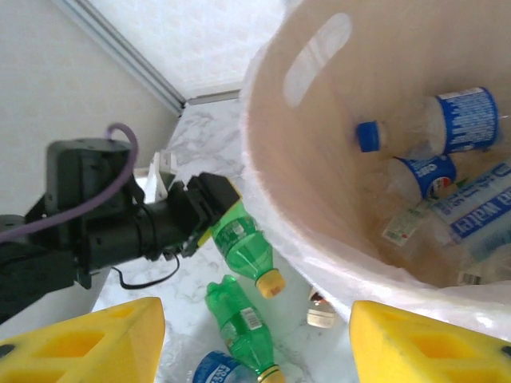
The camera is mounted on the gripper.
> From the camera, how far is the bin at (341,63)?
27.2 centimeters.
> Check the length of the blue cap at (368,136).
2.9 centimeters.
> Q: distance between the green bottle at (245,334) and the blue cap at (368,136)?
28.1 centimeters.
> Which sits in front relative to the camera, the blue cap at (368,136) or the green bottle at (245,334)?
The blue cap.
